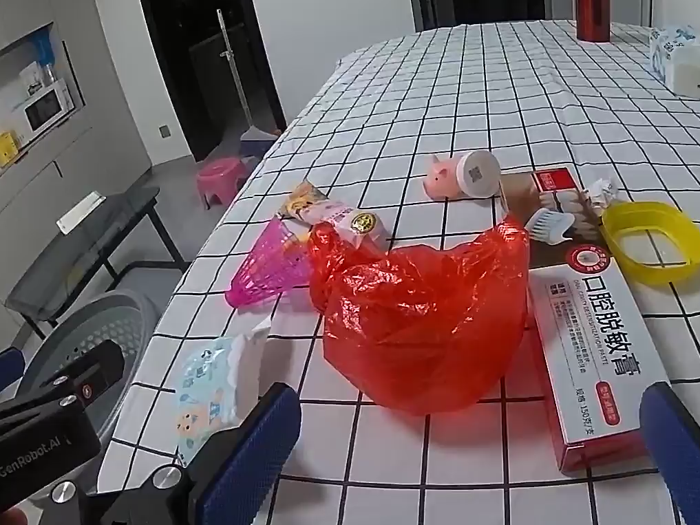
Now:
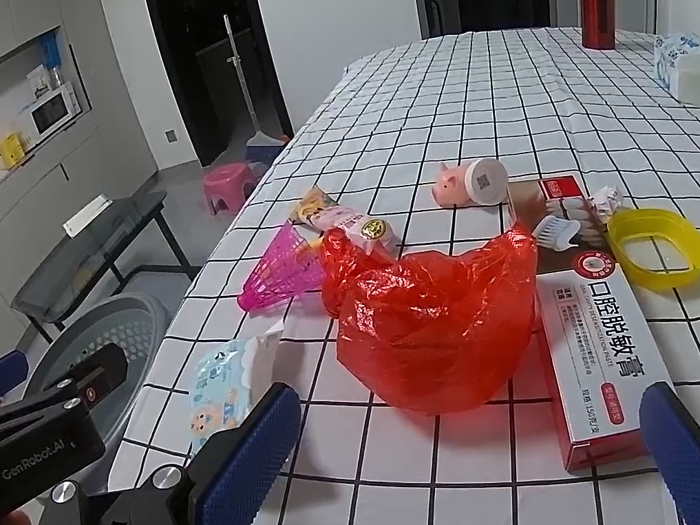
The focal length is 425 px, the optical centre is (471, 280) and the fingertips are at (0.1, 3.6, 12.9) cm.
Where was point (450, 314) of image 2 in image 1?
[439, 311]
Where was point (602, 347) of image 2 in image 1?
[597, 344]
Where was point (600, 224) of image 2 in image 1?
[595, 217]
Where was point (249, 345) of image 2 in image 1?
[236, 342]
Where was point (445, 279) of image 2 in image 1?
[434, 275]
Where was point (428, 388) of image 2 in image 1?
[416, 387]
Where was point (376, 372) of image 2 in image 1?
[363, 371]
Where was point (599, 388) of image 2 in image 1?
[594, 387]
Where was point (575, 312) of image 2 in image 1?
[569, 308]
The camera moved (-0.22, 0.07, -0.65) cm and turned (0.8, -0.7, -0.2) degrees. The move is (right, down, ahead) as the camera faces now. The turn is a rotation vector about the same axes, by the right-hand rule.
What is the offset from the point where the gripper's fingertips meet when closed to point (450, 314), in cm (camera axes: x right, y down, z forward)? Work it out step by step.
Match in image 1: (439, 311)
Lens distortion: small
With the camera's turn undone = (439, 311) rotated by (-0.8, 0.7, 0.2) degrees = (444, 317)
Shift in x = 444 - 450 = -6 px, too small to triangulate
Depth ≈ 18.5 cm
Right of the camera = (x - centre x) · depth / focal length = (450 - 471) · 18.5 / 425 = -0.9 cm
Down from the camera = (y - centre y) · depth / focal length = (314 - 280) · 18.5 / 425 = 1.5 cm
From the fingertips = (right, down, depth) - fingertips = (-0.9, 1.5, 18.5) - (0.1, 3.6, 12.9) = (-1.0, -2.1, 5.6) cm
Between the fingers? no
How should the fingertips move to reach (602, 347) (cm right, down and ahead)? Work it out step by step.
Match in image 1: (597, 344)
Lens distortion: small
With the camera's turn undone = (597, 344) rotated by (-0.8, 0.7, 0.2) degrees = (603, 351)
Shift in y = 351 - 347 = 4 px, too small to triangulate
Depth ≈ 19.3 cm
Right of the camera ≈ 6.3 cm
Down from the camera ≈ 3.2 cm
From the fingertips = (right, down, depth) - fingertips = (6.3, 3.2, 19.3) - (0.1, 3.6, 12.9) = (6.2, -0.4, 6.4) cm
Between the fingers? no
